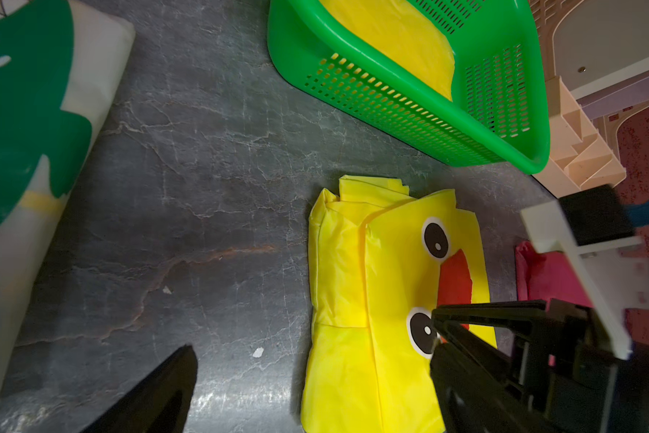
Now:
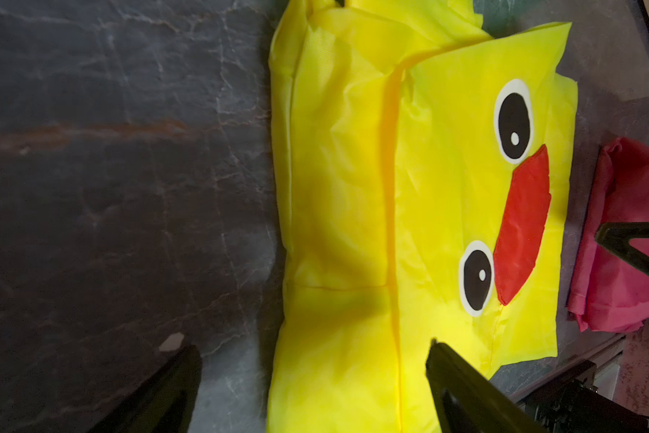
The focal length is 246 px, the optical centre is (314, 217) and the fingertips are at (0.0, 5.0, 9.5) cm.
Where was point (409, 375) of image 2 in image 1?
[384, 390]
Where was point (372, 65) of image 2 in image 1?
[352, 222]
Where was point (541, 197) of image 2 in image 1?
[464, 282]
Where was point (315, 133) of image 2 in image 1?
[328, 249]
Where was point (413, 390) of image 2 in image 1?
[388, 402]
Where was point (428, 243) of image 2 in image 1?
[385, 305]
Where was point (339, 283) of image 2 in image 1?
[341, 323]
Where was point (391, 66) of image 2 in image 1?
[360, 221]
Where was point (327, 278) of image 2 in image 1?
[335, 320]
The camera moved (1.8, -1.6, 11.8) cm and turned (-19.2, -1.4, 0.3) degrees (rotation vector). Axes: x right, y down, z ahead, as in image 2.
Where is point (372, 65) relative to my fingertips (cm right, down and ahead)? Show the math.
Same point in image 1: (352, 222)
Lens distortion: small, but non-square pixels can throw off triangulation
Depth by eye ≈ 9.2 cm
Right of the camera ≈ 2.2 cm
Down from the camera ≈ -5.3 cm
Offset = (right, down, depth) - fingertips = (2.2, -5.3, 9.2) - (0.0, 5.0, 9.5) = (2.2, -10.3, -0.3) cm
Between the fingers? no
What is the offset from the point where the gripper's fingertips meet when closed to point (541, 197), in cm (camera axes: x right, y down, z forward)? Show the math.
Same point in image 1: (464, 282)
Lens distortion: small
With the camera's turn undone = (464, 282) rotated by (19.2, 1.4, -0.3) degrees = (468, 198)
Parallax in x = 468 - 541 = -73 px
Pixels from centre = 468 - 314 = 154 px
Depth = (focal length * move right - pixels from centre * move ahead) / parallax = (246 * 1.8 - 154 * 11.8) / (-73) = (442.8 - 1817.2) / (-73) = -1374.4 / (-73) = 18.8 cm
Right of the camera = (x - centre x) * depth / focal length = (541 - 314) * 18.8 / 246 = 17.3 cm
Down from the camera = (y - centre y) * depth / focal length = (197 - 217) * 18.8 / 246 = -1.5 cm
Offset = (right, down, depth) - fingertips = (17.3, -1.5, 18.8) - (0.0, 5.0, 9.5) = (17.3, -6.5, 9.3) cm
Between the fingers? no
